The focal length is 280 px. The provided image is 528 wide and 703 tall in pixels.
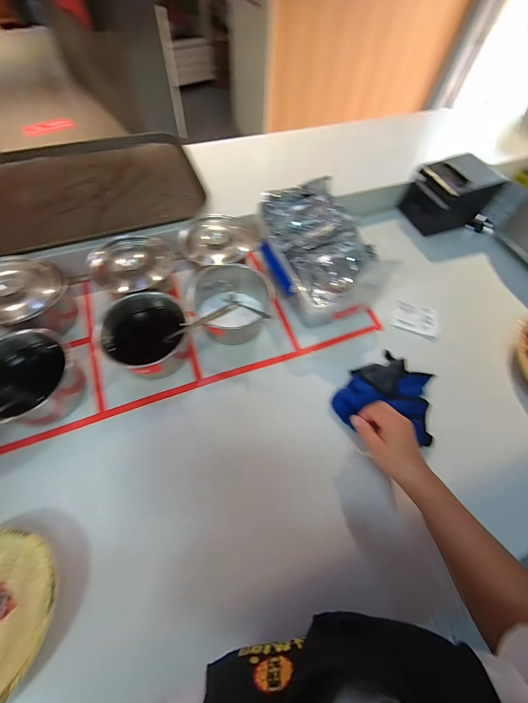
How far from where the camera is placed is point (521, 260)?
2.319ft

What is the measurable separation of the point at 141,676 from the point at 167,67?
3045 millimetres

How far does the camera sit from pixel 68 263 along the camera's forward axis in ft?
1.734

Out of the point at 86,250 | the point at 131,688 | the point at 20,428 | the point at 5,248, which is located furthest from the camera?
the point at 5,248

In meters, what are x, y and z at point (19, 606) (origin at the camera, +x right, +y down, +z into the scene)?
(-0.313, 0.327, 0.358)

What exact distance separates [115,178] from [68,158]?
0.112 m

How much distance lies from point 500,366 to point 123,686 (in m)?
0.800

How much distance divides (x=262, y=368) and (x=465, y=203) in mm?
656

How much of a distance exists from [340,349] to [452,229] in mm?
538

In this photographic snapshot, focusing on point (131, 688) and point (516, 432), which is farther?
point (516, 432)

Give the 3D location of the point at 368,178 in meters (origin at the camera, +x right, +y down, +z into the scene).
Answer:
(0.366, -0.610, 0.982)

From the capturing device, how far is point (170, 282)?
2.039 ft

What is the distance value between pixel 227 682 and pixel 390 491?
0.331 m

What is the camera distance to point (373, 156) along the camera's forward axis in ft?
3.125

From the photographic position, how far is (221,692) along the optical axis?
20.8 cm

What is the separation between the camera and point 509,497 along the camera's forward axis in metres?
0.579

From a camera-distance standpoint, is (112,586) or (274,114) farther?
(274,114)

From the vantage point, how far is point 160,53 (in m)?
1.974

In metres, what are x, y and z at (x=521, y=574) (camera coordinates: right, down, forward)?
(0.280, 0.242, 0.304)

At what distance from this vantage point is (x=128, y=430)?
1.518 ft

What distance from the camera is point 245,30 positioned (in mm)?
1962

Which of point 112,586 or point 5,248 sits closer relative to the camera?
point 112,586

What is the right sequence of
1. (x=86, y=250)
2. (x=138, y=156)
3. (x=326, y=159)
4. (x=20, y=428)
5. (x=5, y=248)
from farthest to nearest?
(x=326, y=159) > (x=138, y=156) > (x=5, y=248) > (x=86, y=250) > (x=20, y=428)
